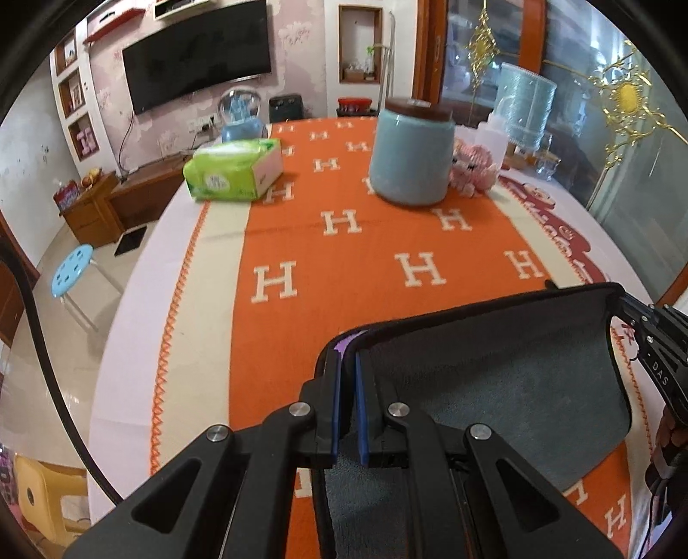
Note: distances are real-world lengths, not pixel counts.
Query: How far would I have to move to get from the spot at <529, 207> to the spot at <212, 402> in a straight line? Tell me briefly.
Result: It's about 536 mm.
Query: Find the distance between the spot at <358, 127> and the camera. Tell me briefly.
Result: Close to 575 mm.
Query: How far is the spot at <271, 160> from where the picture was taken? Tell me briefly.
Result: Somewhere near 354 mm.
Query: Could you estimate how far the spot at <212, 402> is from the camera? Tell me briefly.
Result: Close to 180 mm.
